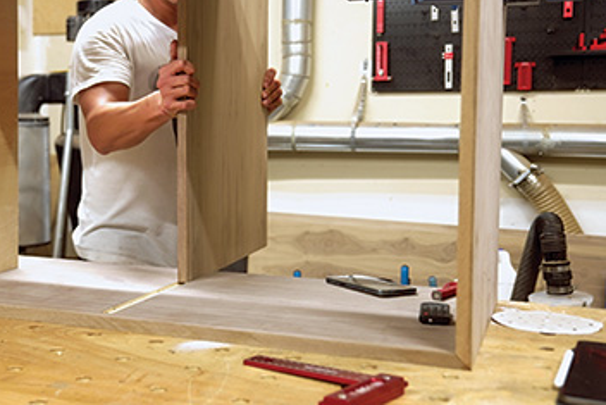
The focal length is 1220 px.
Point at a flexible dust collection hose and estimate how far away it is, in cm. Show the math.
Pixel: (546, 254)
Opposite edges: (527, 300), (553, 212)
Size in the image = sqrt((553 - 527)^2 + (300 - 212)^2) = 92 px
Physical size: about 22.0 cm
Depth = focal length * physical size / size in the image = 1220 * 22.0 / 92 = 291.7 cm
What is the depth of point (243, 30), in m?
3.115
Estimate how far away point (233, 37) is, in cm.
306.3
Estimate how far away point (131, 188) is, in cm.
335.5
